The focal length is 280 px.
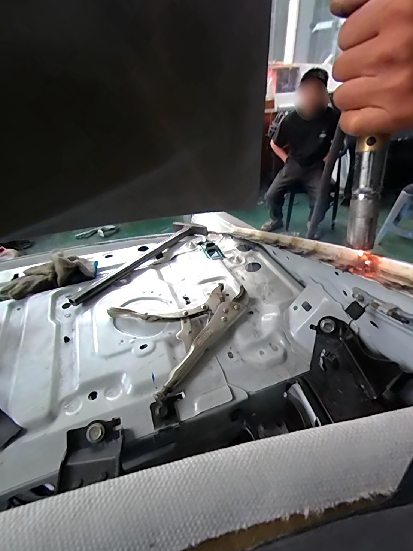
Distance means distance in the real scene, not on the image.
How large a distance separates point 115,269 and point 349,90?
1.538 ft

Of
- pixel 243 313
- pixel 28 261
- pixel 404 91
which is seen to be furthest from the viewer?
pixel 28 261

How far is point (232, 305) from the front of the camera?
43.8 cm

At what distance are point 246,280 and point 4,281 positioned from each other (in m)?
0.473

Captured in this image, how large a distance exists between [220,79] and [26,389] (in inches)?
18.95

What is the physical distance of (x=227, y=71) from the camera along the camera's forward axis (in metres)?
0.389

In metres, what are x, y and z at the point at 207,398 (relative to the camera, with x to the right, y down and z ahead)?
(0.002, 0.153, 0.353)

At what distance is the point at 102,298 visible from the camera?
0.487 metres

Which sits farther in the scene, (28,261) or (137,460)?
(28,261)

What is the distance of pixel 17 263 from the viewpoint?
0.595 meters

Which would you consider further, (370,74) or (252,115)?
(252,115)

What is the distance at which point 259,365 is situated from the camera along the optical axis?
1.261ft

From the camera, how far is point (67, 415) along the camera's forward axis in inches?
13.24

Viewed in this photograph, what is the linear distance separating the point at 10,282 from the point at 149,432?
422 mm

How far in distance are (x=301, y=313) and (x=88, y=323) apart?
323mm

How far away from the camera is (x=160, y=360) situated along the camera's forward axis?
15.10 inches

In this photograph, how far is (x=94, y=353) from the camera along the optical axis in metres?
0.408

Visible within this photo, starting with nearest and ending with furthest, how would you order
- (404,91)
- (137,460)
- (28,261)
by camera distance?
(404,91)
(137,460)
(28,261)

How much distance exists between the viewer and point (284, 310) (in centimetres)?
42.6

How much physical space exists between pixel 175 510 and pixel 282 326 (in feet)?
1.158

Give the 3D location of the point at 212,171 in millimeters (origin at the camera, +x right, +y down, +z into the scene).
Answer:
(9, -169, 467)

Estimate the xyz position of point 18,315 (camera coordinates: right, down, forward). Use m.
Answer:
(-0.320, 0.068, 0.486)

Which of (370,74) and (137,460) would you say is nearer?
(370,74)
